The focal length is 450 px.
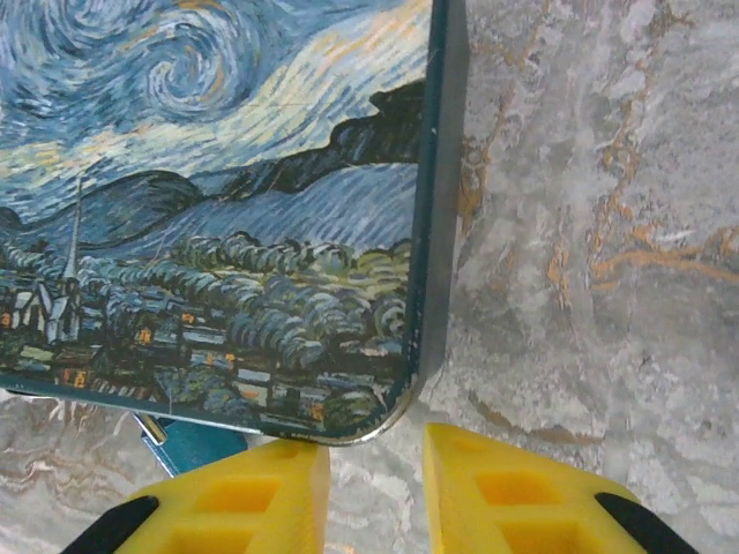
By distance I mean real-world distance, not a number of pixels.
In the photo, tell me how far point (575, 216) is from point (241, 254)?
10.4cm

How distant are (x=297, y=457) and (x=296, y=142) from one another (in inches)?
2.22

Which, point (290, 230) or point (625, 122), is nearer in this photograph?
point (290, 230)

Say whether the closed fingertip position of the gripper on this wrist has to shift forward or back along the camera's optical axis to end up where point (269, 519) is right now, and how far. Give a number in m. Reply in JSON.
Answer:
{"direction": "back", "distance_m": 0.034}

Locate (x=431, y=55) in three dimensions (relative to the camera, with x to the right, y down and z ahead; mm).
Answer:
(10, -39, 79)

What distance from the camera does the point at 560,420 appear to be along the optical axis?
0.13m

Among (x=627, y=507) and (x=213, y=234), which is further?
(x=213, y=234)

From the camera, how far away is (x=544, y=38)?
0.15 meters

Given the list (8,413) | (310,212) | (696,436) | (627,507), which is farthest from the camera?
(8,413)

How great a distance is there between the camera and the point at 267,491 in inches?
2.82

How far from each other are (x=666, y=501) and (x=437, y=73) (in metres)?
0.13

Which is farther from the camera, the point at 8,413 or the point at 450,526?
the point at 8,413

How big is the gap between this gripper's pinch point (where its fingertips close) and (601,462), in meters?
0.08

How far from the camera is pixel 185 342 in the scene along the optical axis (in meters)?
0.09

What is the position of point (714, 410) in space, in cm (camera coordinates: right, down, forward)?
(9.5, 3.7, 12.4)

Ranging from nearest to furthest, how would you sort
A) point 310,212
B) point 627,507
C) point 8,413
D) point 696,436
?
point 627,507 < point 310,212 < point 696,436 < point 8,413

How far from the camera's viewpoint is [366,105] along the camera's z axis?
0.266 ft

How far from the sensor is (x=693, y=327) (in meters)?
0.13

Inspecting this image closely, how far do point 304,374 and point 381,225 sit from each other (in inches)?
1.17

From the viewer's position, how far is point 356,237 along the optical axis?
0.262 ft

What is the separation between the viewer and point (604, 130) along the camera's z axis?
0.14m

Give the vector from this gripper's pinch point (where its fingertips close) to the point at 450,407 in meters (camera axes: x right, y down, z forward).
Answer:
(0.024, 0.006, 0.049)

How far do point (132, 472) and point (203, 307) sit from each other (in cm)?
12.3

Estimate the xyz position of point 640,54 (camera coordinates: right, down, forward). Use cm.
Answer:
(8.4, -6.9, 14.0)

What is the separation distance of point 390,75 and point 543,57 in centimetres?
9.3

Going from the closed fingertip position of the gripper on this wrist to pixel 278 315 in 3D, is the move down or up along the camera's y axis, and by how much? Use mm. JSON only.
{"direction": "up", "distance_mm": 28}

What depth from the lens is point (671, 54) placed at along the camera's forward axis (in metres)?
0.14
